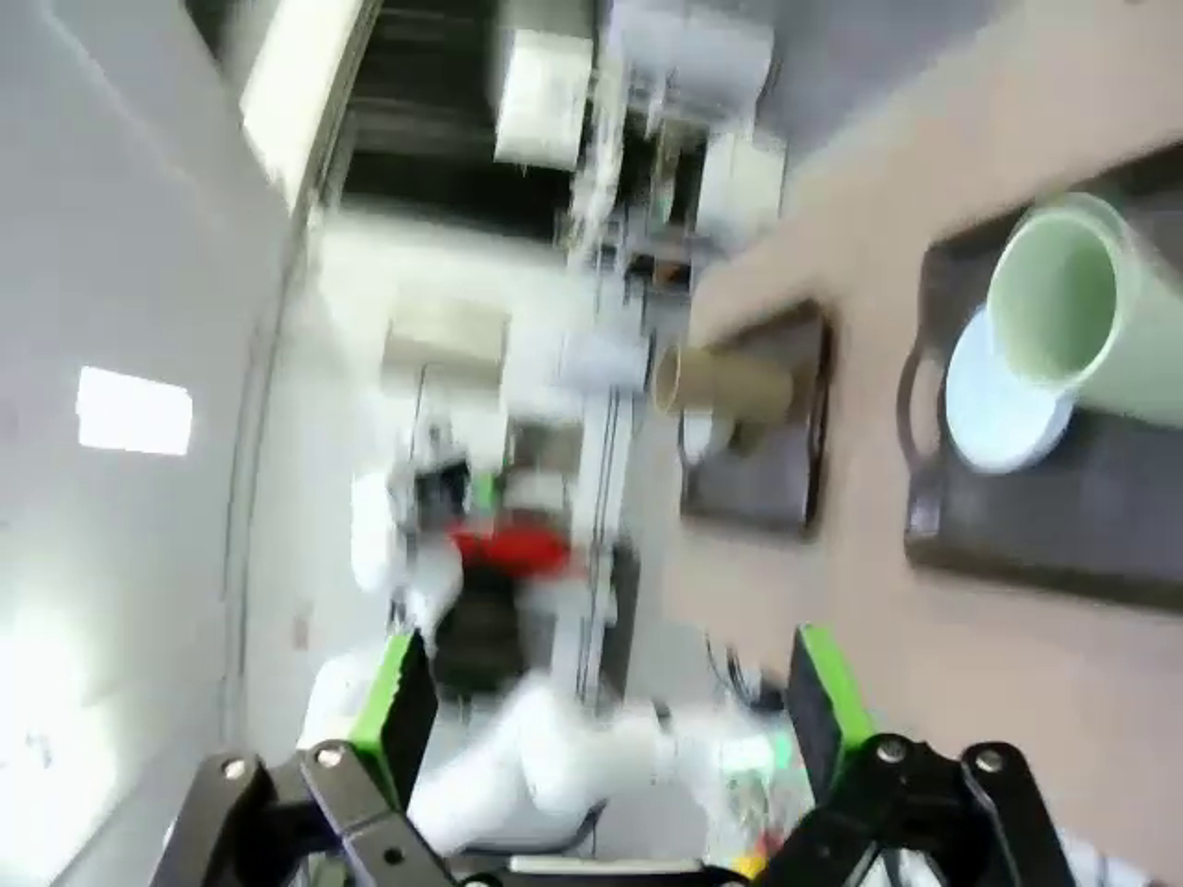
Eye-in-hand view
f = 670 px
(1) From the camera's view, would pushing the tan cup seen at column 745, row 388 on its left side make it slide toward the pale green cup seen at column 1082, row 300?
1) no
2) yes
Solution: 2
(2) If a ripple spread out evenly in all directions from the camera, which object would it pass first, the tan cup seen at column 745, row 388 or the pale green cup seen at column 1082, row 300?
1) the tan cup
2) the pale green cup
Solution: 2
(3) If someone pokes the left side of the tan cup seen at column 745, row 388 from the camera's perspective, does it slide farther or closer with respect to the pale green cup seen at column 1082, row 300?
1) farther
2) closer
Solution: 2
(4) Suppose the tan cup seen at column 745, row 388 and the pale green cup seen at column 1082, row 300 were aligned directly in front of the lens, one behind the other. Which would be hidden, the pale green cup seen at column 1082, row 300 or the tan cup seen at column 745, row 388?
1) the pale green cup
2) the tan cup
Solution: 2
